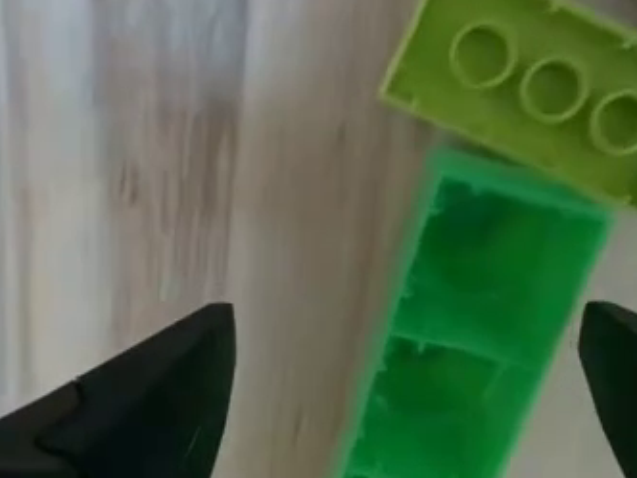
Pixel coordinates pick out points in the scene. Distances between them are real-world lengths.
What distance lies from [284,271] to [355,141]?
3.6cm

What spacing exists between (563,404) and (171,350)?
113 mm

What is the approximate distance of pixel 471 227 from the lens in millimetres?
133

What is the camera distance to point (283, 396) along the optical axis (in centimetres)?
16.5

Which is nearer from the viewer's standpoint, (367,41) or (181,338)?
(181,338)

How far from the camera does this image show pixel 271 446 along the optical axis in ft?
0.560

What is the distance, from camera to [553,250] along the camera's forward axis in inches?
4.97

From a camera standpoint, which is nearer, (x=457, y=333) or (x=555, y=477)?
(x=457, y=333)

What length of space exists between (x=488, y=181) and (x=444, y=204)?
1.2 centimetres

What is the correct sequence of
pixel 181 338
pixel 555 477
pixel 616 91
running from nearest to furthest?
pixel 181 338
pixel 616 91
pixel 555 477

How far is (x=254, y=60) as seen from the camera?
136 millimetres

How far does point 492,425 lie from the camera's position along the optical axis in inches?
5.31

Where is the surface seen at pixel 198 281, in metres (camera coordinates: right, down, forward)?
(-0.029, 0.010, 0.156)

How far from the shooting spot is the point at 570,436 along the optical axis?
0.526 feet

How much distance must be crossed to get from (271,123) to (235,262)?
35 millimetres

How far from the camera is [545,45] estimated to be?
116 mm

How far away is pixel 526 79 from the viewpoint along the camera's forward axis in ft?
0.382

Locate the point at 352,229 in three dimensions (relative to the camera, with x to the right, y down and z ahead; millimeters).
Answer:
(8, -2, 147)

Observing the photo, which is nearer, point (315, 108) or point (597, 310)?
point (597, 310)

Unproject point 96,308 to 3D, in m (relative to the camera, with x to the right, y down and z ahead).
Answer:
(-0.056, 0.017, 0.161)

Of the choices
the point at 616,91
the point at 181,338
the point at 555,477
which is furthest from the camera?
the point at 555,477

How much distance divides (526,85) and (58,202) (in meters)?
0.110

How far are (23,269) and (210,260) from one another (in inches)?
1.87
